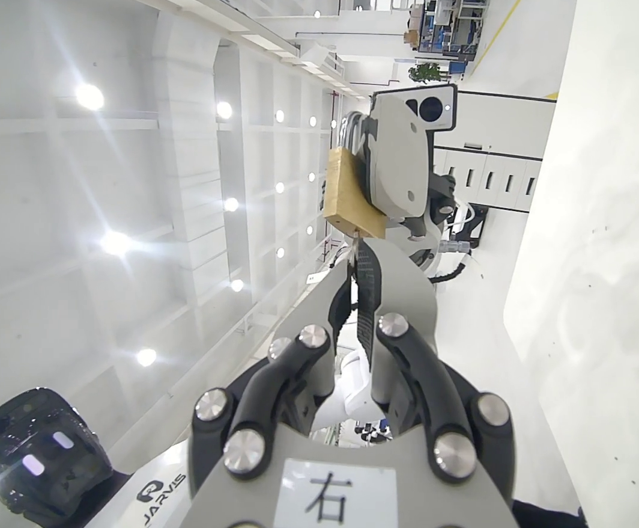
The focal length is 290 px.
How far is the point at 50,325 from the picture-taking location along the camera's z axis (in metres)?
3.14

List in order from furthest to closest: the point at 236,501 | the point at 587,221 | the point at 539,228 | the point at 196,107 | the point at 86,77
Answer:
the point at 196,107 > the point at 86,77 > the point at 539,228 > the point at 587,221 > the point at 236,501

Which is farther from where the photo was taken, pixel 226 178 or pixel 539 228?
pixel 226 178

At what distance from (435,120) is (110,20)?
14.937ft

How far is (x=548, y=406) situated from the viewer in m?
0.35

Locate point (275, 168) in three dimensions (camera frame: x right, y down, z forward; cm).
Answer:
(-85.4, -202.6, 617.4)

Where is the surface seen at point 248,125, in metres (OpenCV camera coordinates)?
(-1.213, -2.484, 5.210)

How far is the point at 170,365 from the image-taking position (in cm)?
463.5

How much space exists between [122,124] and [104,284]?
188.6cm

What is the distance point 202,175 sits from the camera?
4457 millimetres

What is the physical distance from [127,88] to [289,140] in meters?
3.50

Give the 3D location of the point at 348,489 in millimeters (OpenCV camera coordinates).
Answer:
(7, 49, 61)

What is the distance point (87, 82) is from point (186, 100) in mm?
1181

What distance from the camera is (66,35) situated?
2.70 m

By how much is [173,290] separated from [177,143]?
221.1 cm

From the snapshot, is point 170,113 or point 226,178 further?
point 226,178

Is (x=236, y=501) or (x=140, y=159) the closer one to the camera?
(x=236, y=501)

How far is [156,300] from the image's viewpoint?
4.41m

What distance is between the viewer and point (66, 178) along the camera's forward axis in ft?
9.81

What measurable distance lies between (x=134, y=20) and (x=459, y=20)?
18.891 feet

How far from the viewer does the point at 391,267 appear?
0.12 metres

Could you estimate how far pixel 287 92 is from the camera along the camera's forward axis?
6.13m

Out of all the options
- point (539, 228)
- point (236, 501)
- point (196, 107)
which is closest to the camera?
point (236, 501)
